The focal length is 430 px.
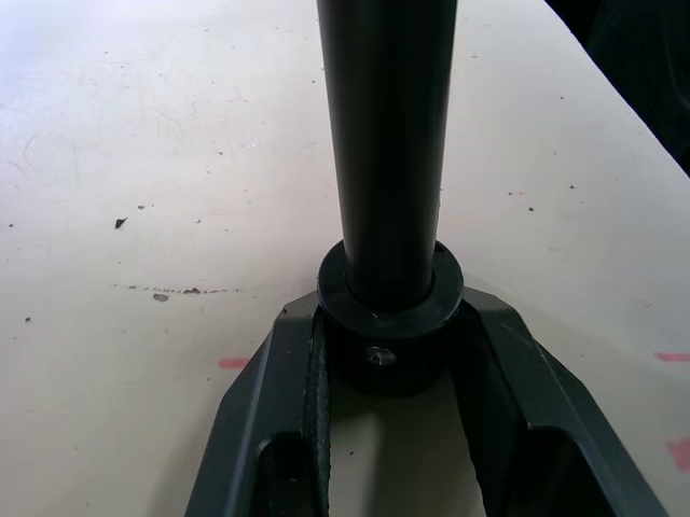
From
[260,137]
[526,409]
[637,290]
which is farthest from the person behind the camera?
[260,137]

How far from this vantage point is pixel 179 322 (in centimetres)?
10.5

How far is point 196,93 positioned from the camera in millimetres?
176

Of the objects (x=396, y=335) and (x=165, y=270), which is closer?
(x=396, y=335)

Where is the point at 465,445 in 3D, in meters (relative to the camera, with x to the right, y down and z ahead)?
(0.025, 0.038, 0.085)

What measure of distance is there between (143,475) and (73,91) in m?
0.17

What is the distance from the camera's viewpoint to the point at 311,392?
0.206 ft

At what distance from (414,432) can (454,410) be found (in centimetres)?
1.0

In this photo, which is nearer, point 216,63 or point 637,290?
point 637,290

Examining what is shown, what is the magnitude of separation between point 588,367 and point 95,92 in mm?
210

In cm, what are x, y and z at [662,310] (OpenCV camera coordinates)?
(7.7, 1.3, 10.0)

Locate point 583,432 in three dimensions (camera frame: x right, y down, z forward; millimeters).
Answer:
(34, 24, 58)

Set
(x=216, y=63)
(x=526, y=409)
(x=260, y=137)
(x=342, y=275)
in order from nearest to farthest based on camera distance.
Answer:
(x=526, y=409) → (x=342, y=275) → (x=260, y=137) → (x=216, y=63)

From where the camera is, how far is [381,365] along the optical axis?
7.9cm

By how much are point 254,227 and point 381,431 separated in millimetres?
67

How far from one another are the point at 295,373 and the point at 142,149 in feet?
0.41

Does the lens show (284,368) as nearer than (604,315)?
Yes

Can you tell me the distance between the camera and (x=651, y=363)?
3.63 inches

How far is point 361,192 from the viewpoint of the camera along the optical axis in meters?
0.06

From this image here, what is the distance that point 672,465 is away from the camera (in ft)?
0.26

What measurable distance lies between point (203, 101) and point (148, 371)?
4.64 inches

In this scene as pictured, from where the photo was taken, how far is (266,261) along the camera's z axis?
115 mm

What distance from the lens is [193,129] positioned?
6.27 inches
